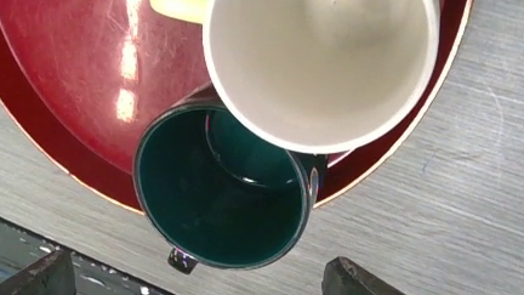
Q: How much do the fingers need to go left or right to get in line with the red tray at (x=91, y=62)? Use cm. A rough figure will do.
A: Left by 7 cm
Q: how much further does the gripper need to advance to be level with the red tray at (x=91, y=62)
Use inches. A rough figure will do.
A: Around 8 in
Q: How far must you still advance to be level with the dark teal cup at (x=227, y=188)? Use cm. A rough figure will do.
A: Around 13 cm
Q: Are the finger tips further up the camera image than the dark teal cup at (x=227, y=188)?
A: No
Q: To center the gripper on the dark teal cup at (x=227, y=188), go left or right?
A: Right
